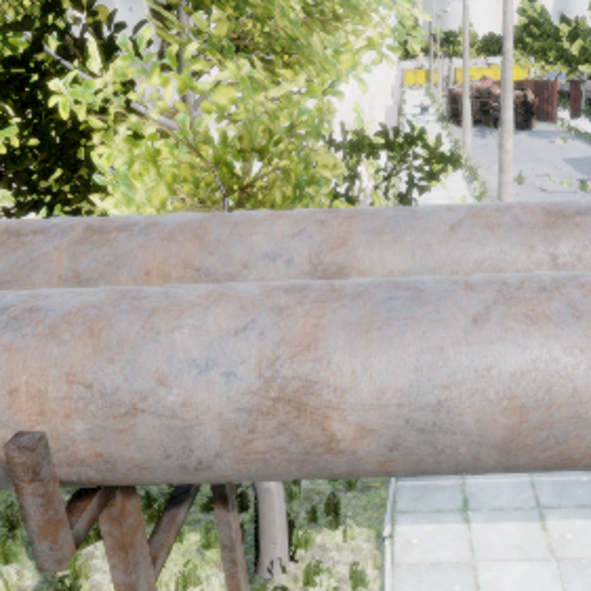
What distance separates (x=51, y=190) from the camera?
6469 millimetres

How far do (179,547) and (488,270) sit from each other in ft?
25.4

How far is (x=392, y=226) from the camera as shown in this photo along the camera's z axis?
8.76ft

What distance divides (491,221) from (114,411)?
5.14ft

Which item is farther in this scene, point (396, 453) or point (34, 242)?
point (34, 242)

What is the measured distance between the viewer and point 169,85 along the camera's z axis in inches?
174

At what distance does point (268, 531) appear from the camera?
8290 mm

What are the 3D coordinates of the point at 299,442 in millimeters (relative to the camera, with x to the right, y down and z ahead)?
(25, 385, 1788)

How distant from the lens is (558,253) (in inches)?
97.9

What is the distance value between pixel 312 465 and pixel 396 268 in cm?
101

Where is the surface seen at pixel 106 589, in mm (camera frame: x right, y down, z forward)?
(-2179, 3541, 8646)

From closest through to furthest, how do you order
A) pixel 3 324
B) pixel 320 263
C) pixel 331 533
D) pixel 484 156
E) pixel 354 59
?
pixel 3 324
pixel 320 263
pixel 354 59
pixel 331 533
pixel 484 156

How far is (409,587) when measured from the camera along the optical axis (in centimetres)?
788

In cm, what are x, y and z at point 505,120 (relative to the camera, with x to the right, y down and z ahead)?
(694, -571, 2108)

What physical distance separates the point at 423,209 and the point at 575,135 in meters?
44.8

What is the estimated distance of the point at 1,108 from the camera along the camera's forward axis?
21.9ft

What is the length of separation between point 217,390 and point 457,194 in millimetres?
27464

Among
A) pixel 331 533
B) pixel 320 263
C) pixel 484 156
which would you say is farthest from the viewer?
pixel 484 156

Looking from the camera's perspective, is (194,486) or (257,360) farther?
(194,486)

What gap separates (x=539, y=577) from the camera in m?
7.66

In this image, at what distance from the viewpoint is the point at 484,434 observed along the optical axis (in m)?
1.70

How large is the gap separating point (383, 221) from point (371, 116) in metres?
20.8

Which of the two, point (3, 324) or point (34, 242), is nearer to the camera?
point (3, 324)
